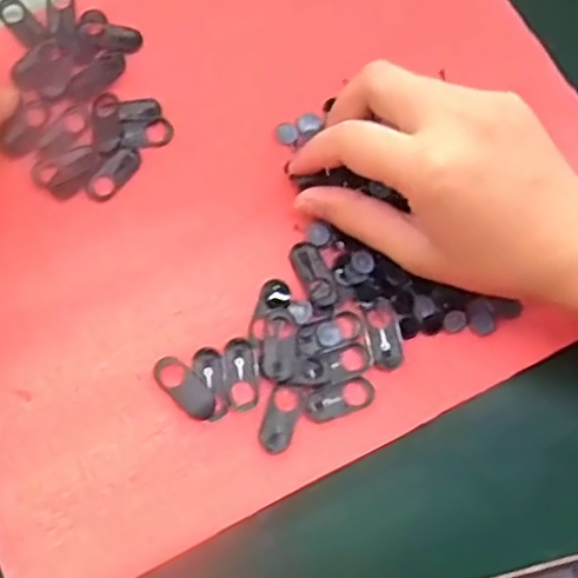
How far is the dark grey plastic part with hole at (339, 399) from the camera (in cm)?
32.1
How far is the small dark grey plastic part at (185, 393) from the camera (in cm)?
32.0
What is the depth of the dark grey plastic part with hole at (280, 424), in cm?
31.8
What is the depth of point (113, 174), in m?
0.347
